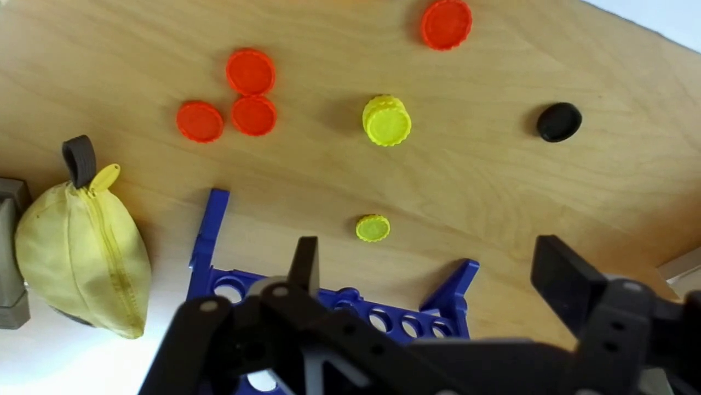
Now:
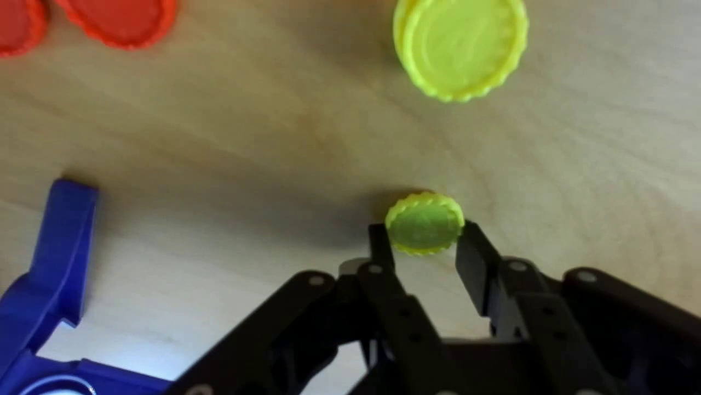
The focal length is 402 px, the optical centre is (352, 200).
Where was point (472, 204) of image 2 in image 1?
[406, 183]
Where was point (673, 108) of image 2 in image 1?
[482, 136]
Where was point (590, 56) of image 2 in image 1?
[442, 121]
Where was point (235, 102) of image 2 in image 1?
[297, 149]
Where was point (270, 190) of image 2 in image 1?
[311, 185]
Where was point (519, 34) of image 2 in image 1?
[408, 122]
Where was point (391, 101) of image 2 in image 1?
[364, 143]
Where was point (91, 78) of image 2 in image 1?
[236, 145]
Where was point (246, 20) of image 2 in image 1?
[303, 119]
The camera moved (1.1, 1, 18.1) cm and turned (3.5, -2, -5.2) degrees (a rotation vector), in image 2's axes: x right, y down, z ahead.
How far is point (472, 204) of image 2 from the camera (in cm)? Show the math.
Same point in image 1: (406, 183)
Lens distortion: small
Without the rotation = (406, 183) rotated by (-3.5, 2, 5.2) degrees = (421, 213)
Parallax in x = 421 - 472 = -51 px
Pixels from centre = 421 - 352 = 69 px
Depth = (focal length * move right - pixels from centre * move ahead) / parallax = (402 * 1.1 - 69 * 18.1) / (-51) = (442.2 - 1248.9) / (-51) = -806.7 / (-51) = 15.8 cm
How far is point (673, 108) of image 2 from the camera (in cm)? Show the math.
Same point in image 1: (482, 136)
Lens distortion: small
Without the rotation = (482, 136) rotated by (-3.5, 2, 5.2) degrees = (501, 173)
Parallax in x = 501 - 673 = -172 px
Pixels from centre = 501 - 352 = 149 px
Depth = (focal length * move right - pixels from centre * move ahead) / parallax = (402 * 1.1 - 149 * 18.1) / (-172) = (442.2 - 2696.9) / (-172) = -2254.7 / (-172) = 13.1 cm
